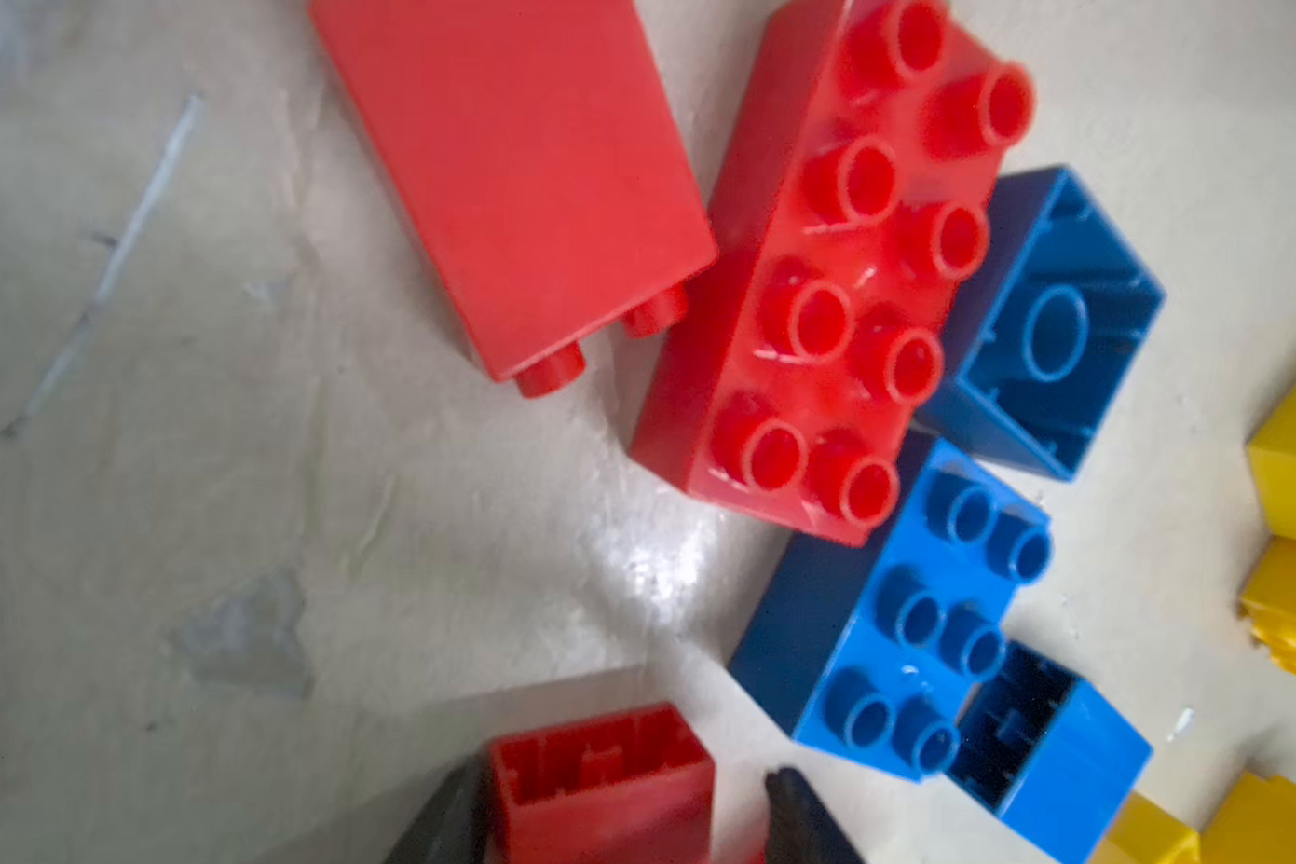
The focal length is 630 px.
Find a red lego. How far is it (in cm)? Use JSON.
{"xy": [487, 49], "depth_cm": 6.5}
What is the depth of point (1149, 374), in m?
0.139
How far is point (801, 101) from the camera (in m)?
0.077
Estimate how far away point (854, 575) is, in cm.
9.7
